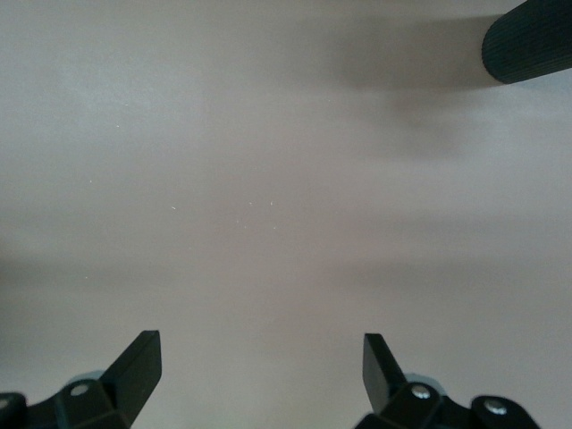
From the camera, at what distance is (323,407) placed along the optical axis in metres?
0.619

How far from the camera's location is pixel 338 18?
0.483 metres

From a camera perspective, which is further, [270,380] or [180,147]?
[270,380]

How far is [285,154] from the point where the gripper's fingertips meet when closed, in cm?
39.0

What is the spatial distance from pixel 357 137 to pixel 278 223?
0.179m

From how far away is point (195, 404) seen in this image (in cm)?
61.5

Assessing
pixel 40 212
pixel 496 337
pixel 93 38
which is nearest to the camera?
pixel 93 38

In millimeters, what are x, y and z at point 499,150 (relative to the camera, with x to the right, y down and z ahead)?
(322, -100, 525)

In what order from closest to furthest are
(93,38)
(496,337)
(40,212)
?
(93,38) < (40,212) < (496,337)

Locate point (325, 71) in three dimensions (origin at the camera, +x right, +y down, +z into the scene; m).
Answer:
(0.054, -0.208, 0.498)

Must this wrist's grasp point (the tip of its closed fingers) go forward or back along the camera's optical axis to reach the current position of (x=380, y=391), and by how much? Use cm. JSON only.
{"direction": "back", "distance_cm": 4.2}

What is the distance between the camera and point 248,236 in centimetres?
54.9

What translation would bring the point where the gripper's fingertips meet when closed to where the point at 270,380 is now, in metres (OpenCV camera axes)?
(-0.021, 0.229, 0.441)

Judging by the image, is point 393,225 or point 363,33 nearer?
point 363,33

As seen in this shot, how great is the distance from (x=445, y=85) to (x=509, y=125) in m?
0.118

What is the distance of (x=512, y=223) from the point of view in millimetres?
549

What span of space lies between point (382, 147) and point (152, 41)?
0.368m

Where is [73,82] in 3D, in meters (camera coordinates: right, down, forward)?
(-0.312, -0.194, 0.498)

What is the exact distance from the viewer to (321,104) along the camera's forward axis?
508 mm

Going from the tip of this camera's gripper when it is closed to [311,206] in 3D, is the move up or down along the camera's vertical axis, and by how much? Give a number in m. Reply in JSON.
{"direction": "up", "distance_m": 0.074}

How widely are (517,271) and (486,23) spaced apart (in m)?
0.386

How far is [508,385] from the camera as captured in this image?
2.010 feet

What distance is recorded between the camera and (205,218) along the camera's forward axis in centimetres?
54.2

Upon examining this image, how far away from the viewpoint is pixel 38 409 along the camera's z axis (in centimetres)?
10.5

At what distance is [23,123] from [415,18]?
0.590 m

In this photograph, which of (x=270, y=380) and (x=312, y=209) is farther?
(x=270, y=380)

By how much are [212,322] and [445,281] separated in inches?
15.52
